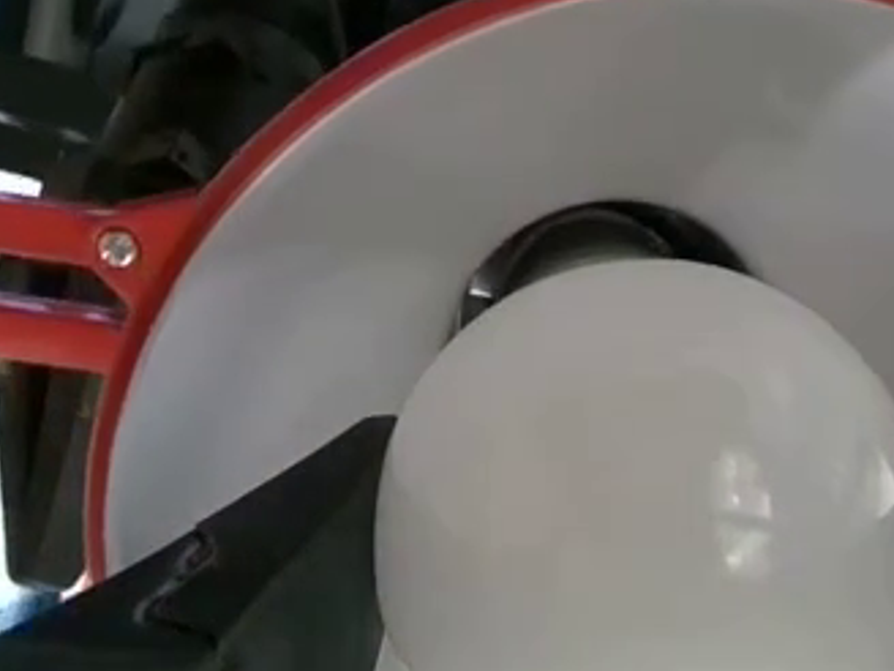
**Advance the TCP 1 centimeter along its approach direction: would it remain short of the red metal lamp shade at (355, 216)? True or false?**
true

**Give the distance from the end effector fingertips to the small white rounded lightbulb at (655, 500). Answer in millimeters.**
27 millimeters from the fingertips.

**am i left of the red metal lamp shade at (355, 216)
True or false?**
false

